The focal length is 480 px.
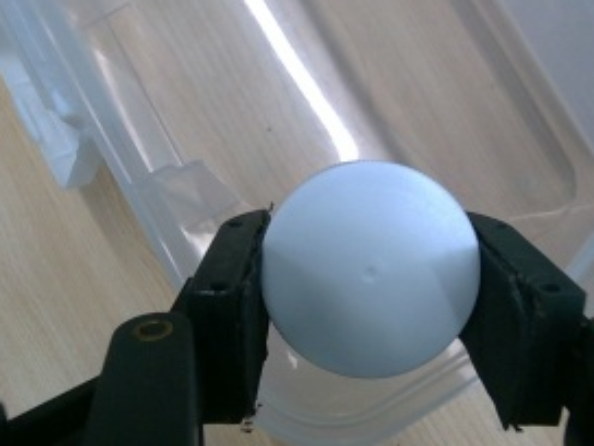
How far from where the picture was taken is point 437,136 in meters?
0.244

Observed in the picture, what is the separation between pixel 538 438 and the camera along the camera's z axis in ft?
0.752

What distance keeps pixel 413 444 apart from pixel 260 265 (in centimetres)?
18.6

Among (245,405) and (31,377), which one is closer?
(245,405)

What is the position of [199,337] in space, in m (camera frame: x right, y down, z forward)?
(-0.015, 0.018, 0.074)

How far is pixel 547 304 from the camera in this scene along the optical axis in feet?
0.224

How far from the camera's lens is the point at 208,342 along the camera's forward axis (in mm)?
74

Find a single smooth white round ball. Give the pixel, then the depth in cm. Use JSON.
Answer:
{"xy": [372, 263], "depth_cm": 8.4}

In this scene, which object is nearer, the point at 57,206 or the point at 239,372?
the point at 239,372

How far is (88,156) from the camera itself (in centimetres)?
17.6

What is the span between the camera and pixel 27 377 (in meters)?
0.239

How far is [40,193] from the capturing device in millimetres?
247

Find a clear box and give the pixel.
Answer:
(560,99)

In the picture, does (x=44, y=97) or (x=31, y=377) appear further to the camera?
(x=31, y=377)

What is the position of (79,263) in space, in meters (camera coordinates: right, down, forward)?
(-0.109, 0.020, 0.244)

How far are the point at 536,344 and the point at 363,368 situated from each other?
3.0 cm

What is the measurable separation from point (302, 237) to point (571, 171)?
21.3 cm

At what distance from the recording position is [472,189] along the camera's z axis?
24.1cm

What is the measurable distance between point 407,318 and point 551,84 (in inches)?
8.60
